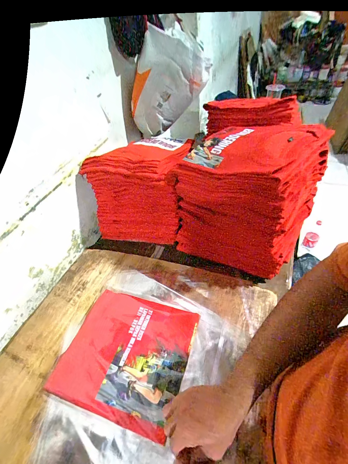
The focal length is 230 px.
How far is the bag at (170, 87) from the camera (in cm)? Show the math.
Opposite edges: (177, 23), (152, 137)
Physical span ≈ 39.2 cm
Span in pixels = √((177 − 152)² + (137 − 23)²) = 117 px
Depth = focal length × physical span / span in pixels = 230 × 39.2 / 117 = 77.1 cm
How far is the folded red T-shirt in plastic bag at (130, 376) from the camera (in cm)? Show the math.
Opposite edges: (145, 299), (111, 422)
Physical span ≈ 28.2 cm
Span in pixels = √((145 − 111)² + (422 − 299)²) = 128 px
Depth = focal length × physical span / span in pixels = 230 × 28.2 / 128 = 50.7 cm
